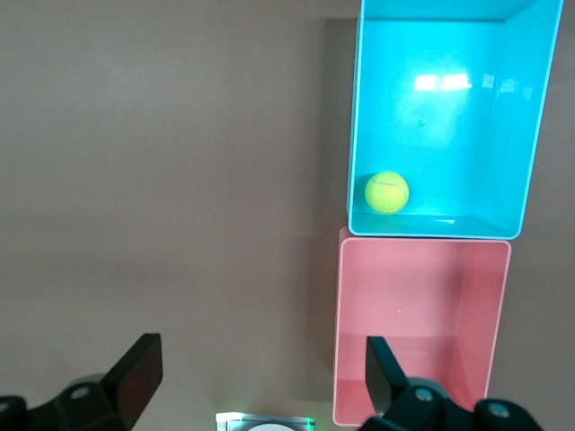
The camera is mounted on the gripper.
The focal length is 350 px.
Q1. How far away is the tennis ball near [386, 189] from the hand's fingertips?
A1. About 39.7 cm

